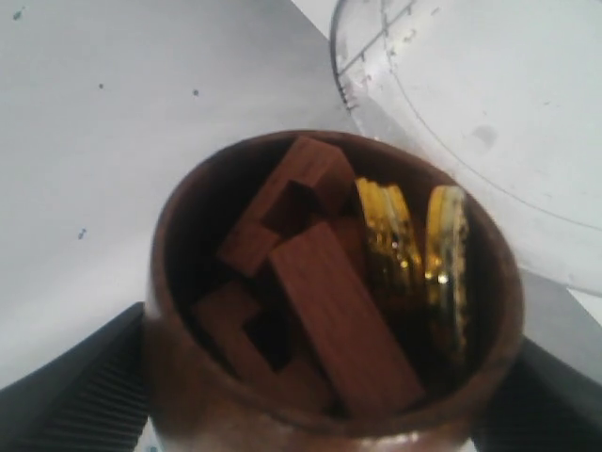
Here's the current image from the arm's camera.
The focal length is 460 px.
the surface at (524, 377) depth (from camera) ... 0.085 metres
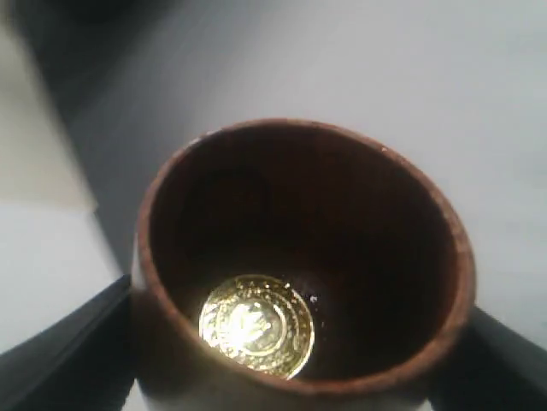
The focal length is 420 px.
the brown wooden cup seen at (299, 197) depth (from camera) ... 0.112 metres
